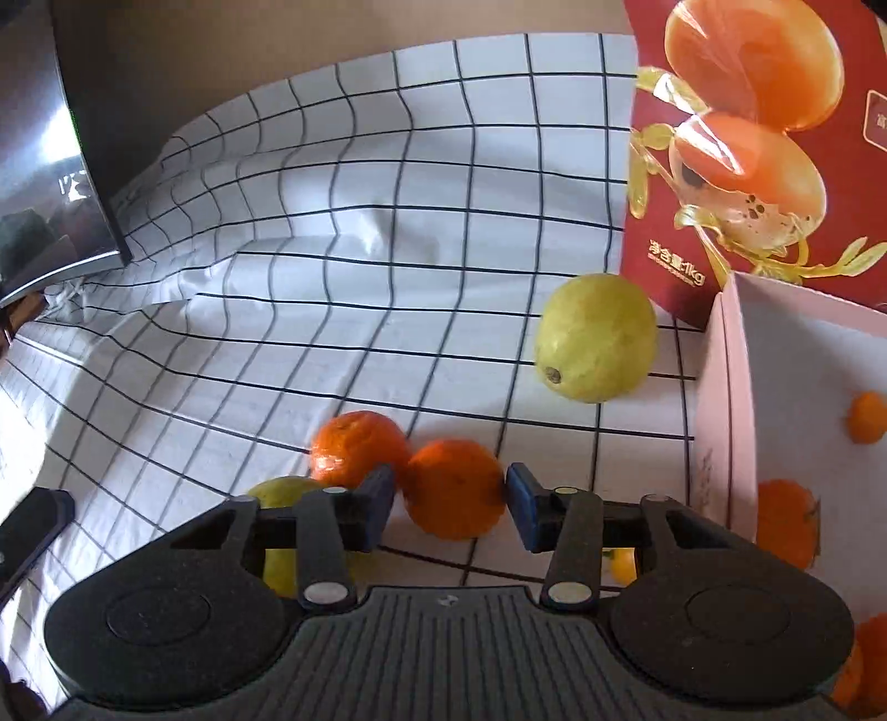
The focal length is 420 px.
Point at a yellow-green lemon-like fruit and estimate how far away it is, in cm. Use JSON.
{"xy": [596, 337], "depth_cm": 17.1}
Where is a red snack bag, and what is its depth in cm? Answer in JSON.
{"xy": [754, 139], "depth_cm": 12.6}
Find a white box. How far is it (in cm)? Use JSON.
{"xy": [727, 400], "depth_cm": 13.7}
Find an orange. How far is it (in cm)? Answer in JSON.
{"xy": [453, 488], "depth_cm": 14.2}
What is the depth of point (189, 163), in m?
0.31
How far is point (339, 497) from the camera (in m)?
0.10
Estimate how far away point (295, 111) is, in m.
0.28
